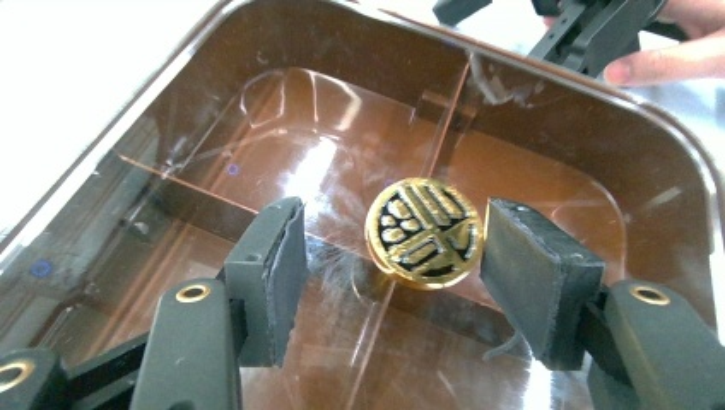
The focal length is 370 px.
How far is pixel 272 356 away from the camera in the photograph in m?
0.08

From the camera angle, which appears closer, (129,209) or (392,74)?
(129,209)

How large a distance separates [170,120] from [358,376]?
0.485 feet

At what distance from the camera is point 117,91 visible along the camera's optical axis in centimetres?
22.1

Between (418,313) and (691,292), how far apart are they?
0.387 ft

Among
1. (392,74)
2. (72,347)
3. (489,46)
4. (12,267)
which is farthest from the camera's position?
(392,74)

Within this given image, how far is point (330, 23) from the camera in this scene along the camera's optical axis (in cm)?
20.3

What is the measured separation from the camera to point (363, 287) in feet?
0.60

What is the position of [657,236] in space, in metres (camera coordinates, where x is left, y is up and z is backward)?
(-0.149, -0.016, -0.186)

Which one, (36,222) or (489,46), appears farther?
(489,46)

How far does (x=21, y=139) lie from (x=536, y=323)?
26.3 cm

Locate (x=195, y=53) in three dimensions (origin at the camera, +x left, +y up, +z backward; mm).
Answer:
(79, 71, -174)

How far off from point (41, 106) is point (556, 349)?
0.906 feet

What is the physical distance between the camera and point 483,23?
0.28 metres

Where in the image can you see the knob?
(423, 231)

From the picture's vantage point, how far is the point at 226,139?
212 mm

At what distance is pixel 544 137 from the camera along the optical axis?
0.22m

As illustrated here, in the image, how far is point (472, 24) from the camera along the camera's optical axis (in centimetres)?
27.8
